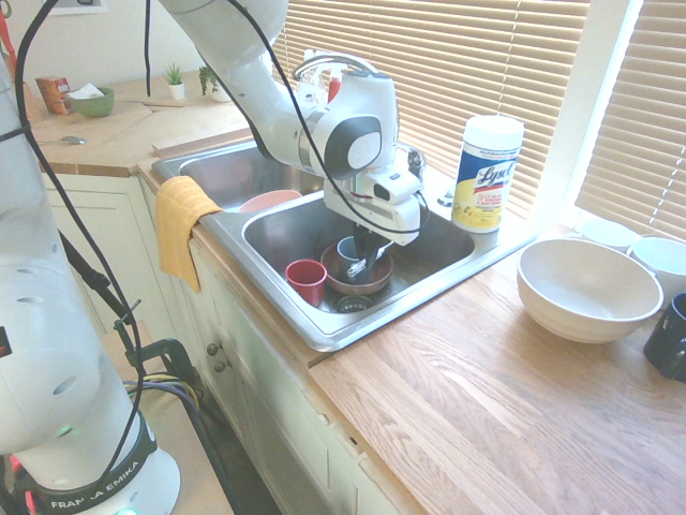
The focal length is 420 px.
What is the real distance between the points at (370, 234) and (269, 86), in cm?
29.9
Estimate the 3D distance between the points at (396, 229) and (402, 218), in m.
0.031
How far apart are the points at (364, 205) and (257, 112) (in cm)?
23.5
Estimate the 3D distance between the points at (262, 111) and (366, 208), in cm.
23.4
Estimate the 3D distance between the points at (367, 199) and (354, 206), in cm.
4.8
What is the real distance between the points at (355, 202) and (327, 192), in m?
0.070
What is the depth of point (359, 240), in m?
0.779
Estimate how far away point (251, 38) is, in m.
0.387
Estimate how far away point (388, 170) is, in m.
0.659
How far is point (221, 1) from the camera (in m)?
0.352
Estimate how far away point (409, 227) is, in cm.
67.3
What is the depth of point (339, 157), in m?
0.549
